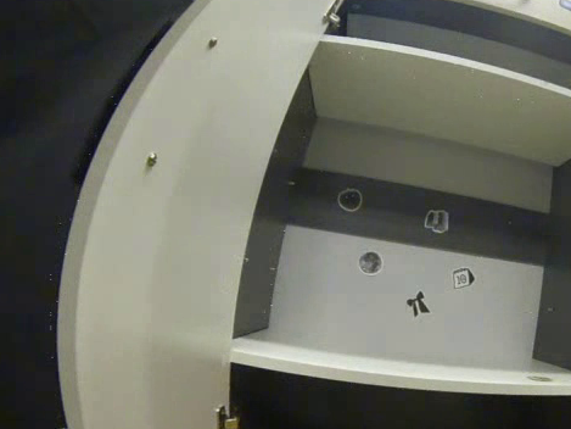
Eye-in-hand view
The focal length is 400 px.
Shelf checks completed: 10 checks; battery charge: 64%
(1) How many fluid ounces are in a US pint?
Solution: There are 16 US fluid ounces in a US pint.
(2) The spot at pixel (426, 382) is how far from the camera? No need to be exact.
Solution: About 33 centimetres
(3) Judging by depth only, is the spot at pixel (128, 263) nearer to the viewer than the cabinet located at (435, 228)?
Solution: Yes
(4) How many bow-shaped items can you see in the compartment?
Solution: There is one bow-shaped item.
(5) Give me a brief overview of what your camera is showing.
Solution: I'm looking into a piece of open furniture with pale shelves and dark grey inner sides, with a large pale panel on the left. Several small, flat-looking shapes can be seen inside the middle compartment. The area at the far left is very dark.
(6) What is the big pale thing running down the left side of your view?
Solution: An open cabinet door
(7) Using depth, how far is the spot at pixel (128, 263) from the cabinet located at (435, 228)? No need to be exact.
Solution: About 52 centimetres
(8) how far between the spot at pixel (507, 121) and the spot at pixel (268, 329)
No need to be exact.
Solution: About 54 centimetres
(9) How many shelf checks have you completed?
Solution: I have completed 10 shelf checks.
